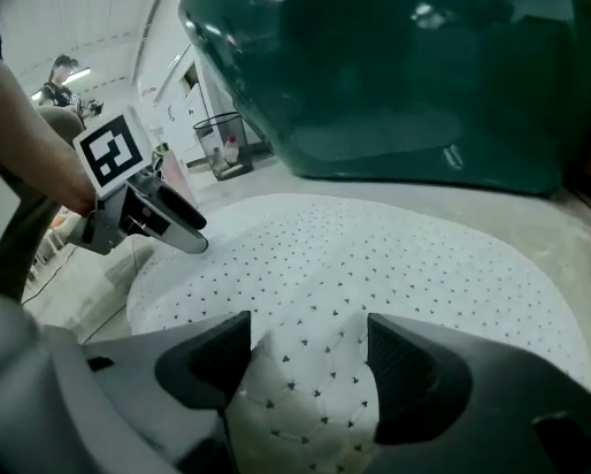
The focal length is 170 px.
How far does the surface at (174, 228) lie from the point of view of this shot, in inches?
7.2 inches

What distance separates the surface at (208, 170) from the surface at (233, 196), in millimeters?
892 millimeters

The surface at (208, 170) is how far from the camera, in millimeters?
1167 millimeters

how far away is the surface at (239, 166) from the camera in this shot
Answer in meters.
0.777 meters

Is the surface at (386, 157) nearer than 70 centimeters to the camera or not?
yes

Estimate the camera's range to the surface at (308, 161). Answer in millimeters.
413 millimeters

